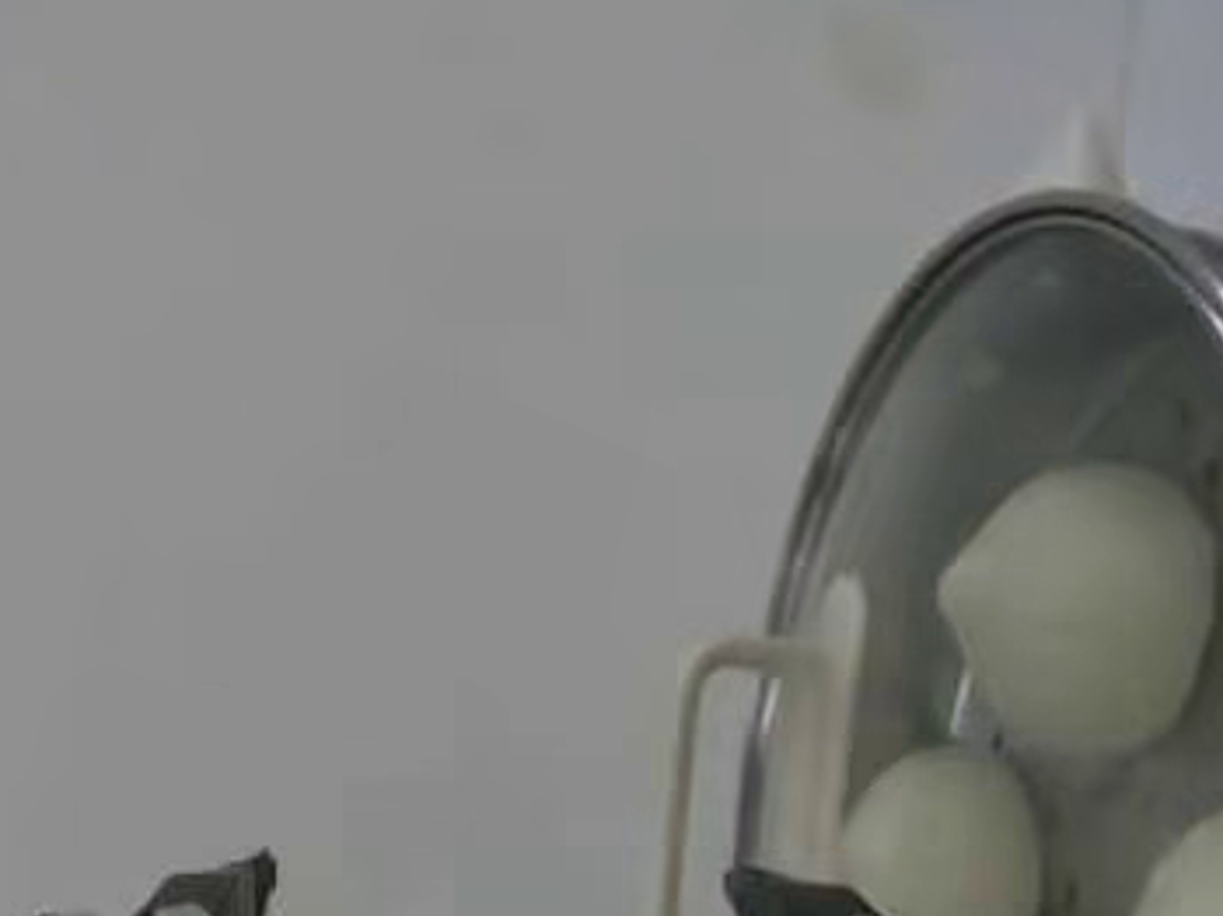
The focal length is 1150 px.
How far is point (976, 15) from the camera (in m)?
0.592
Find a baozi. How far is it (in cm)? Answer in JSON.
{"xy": [1084, 599], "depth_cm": 29.0}
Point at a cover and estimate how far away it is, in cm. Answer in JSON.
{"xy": [892, 442], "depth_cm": 36.1}
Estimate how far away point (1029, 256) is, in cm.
28.2
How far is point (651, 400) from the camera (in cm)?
58.8
